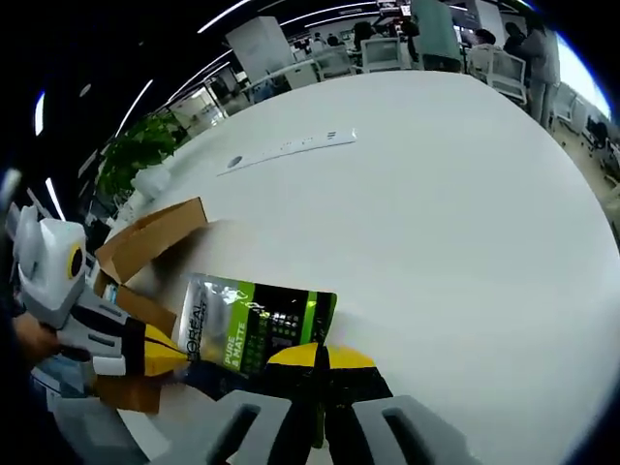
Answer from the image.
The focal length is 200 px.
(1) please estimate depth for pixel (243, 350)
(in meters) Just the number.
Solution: 0.135
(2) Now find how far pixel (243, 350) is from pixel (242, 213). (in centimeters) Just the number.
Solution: 18.3
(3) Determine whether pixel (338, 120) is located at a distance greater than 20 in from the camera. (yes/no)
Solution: no
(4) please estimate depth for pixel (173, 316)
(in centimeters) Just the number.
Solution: 20.1
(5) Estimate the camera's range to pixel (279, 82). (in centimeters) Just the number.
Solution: 293.5
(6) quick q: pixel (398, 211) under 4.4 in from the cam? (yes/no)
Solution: no
